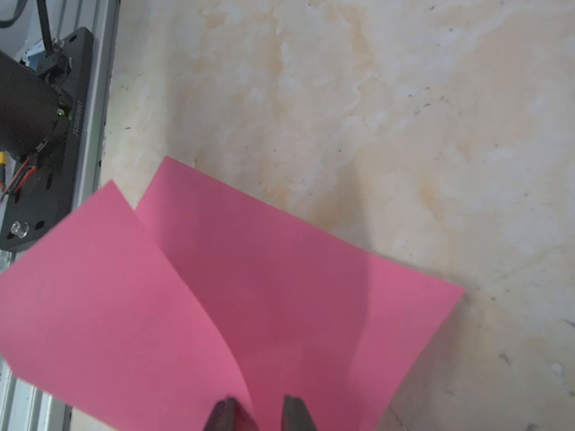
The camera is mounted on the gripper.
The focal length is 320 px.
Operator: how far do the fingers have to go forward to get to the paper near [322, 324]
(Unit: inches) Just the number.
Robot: 1.6
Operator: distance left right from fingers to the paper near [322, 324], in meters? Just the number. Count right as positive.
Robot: +0.025
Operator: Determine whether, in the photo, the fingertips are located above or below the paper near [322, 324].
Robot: below
